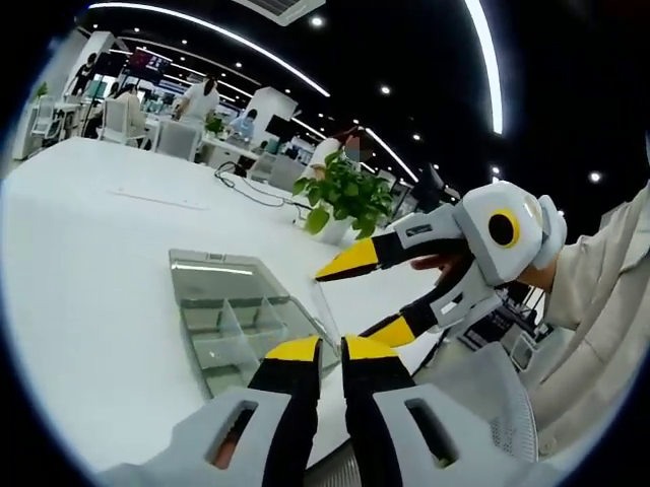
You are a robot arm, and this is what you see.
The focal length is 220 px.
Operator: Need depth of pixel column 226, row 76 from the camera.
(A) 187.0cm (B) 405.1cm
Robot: B
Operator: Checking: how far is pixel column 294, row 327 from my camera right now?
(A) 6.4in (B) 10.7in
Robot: B
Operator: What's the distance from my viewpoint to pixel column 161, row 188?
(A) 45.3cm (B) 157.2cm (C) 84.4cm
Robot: A
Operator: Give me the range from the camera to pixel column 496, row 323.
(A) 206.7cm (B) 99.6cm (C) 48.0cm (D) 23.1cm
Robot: A
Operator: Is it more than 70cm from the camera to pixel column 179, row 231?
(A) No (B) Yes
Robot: A
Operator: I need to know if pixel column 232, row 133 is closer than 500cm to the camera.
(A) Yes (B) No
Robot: A
